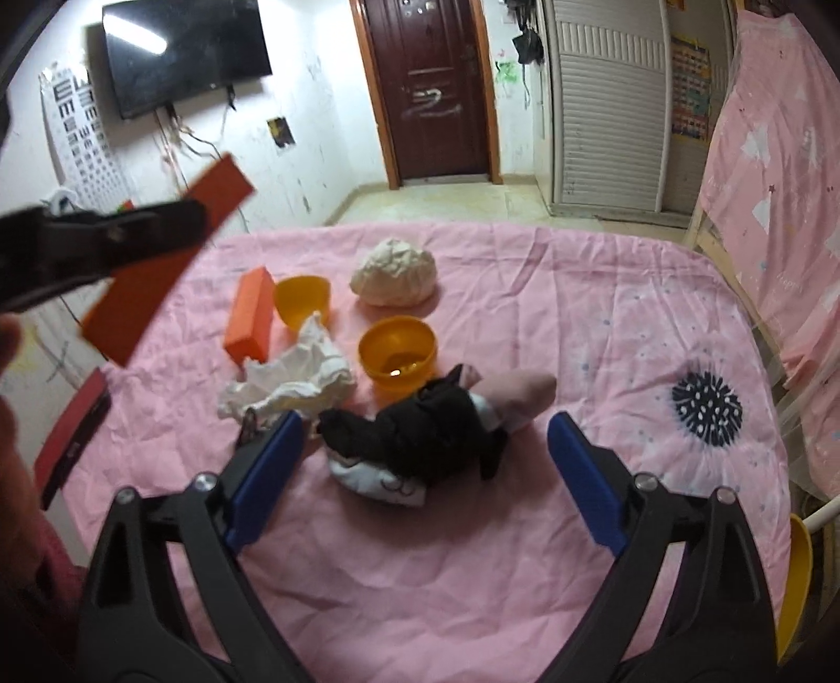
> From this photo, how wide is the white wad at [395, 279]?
5.5 centimeters
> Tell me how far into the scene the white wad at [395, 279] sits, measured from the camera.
20.0 centimeters
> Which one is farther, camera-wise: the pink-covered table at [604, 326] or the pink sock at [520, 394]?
The pink-covered table
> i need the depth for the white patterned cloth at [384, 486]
10.8 centimeters
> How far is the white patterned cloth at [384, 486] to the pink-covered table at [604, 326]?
15.3 centimeters
